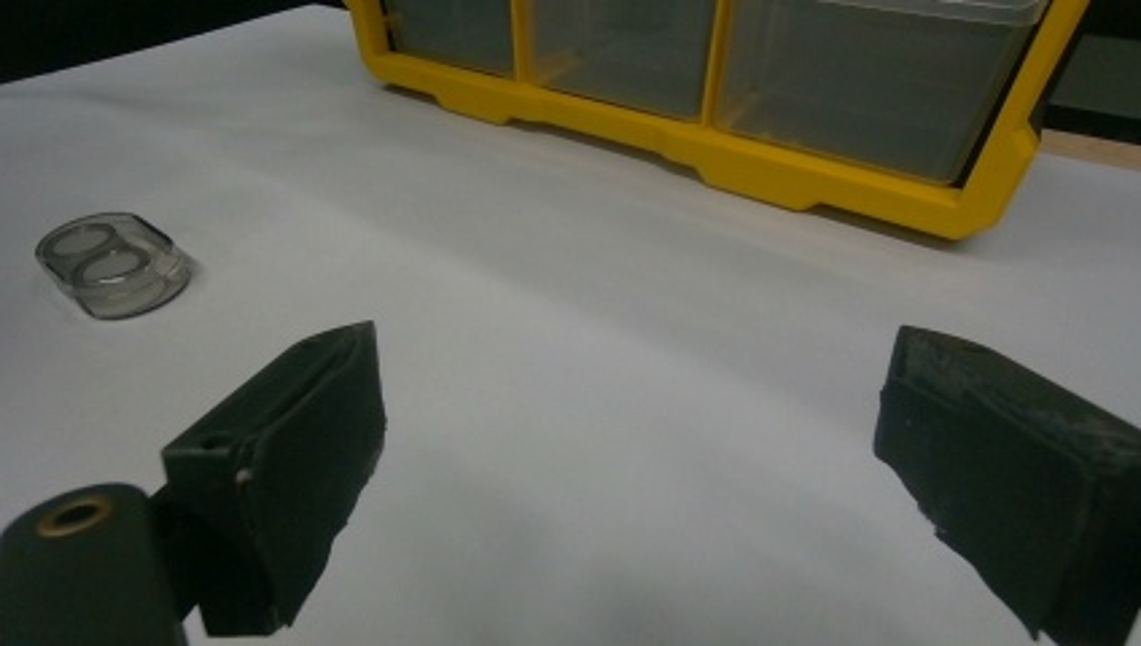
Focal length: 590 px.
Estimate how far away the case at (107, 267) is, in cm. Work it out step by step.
Real span: about 4.2 cm
Edge pixels: (75, 300), (150, 226)
Span in the image = sqrt((150 - 75)^2 + (300 - 226)^2) = 105 px
Depth = focal length * real span / span in the image = 590 * 4.2 / 105 = 23.6 cm
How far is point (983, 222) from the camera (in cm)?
23.9
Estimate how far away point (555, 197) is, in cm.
30.1
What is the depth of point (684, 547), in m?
0.161
